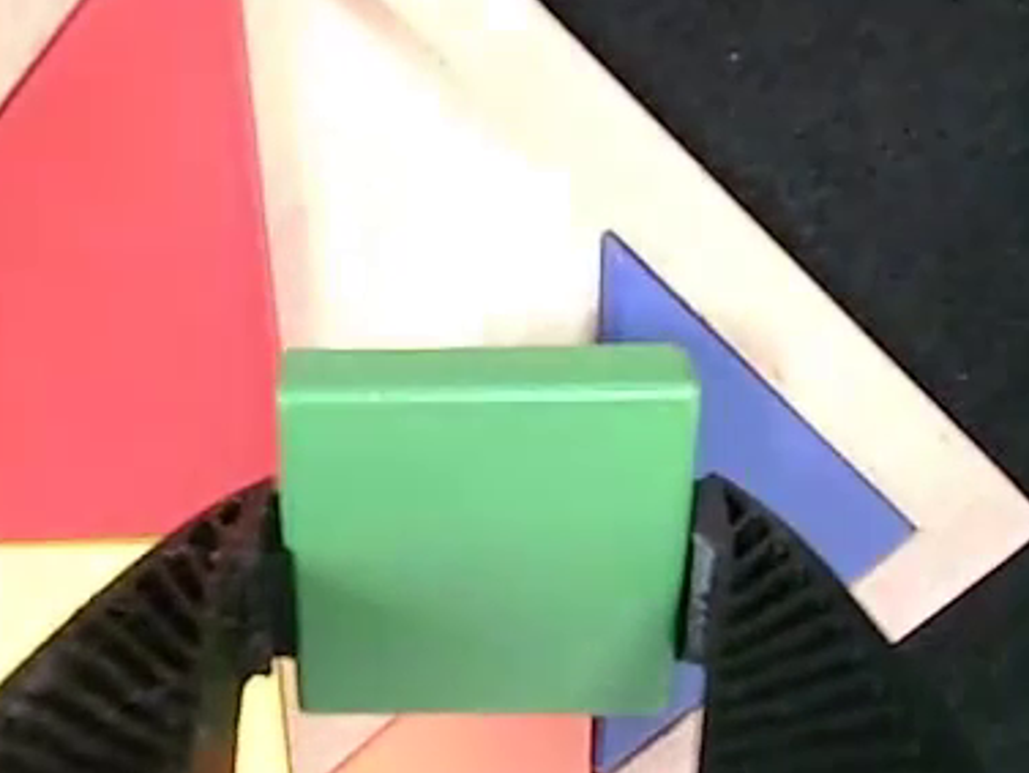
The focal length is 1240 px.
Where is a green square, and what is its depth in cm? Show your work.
Location: (484, 501)
Endpoints: (285, 529), (686, 529)
Size in pixels = 686 − 285 = 401 px
Actual size ≈ 3.9 cm
Distance = focal length × actual size / size in pixels = 1240 × 3.9 / 401 = 12.1 cm
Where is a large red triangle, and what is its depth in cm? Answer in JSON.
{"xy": [53, 367], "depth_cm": 13.7}
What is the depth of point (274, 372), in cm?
13.7
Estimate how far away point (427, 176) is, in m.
0.13
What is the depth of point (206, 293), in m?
0.13
